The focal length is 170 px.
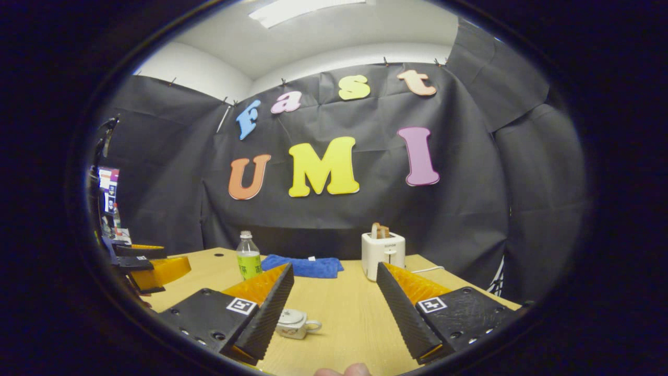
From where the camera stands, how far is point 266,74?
158.4cm

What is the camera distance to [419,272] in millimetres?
487

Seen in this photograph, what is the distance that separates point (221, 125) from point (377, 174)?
1.386m

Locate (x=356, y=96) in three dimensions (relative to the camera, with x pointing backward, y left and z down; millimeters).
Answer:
(-840, -129, -658)

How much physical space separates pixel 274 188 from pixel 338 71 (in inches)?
42.34

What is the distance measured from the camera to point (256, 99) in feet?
3.569

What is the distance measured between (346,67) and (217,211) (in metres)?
1.504

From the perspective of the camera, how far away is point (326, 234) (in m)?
0.744

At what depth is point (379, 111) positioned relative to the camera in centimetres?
78.2

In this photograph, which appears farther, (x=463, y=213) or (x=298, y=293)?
(x=463, y=213)

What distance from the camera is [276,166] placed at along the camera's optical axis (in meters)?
0.875

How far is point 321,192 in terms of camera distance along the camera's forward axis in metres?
0.790

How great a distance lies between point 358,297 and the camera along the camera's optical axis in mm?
376

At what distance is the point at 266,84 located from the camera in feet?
5.033

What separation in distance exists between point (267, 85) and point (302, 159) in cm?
161.9

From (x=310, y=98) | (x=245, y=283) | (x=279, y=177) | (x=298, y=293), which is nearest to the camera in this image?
(x=245, y=283)

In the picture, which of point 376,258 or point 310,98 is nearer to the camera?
point 376,258

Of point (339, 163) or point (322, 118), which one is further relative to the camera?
point (322, 118)

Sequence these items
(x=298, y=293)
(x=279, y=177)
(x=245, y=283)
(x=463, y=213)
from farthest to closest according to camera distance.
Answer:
1. (x=279, y=177)
2. (x=463, y=213)
3. (x=298, y=293)
4. (x=245, y=283)

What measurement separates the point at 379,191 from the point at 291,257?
565mm

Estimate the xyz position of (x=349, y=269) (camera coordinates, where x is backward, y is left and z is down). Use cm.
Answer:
(-61.7, -6.0, 36.2)

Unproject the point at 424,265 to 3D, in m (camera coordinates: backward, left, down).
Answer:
(-0.543, -0.362, 0.337)

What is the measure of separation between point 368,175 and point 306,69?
5.322 feet
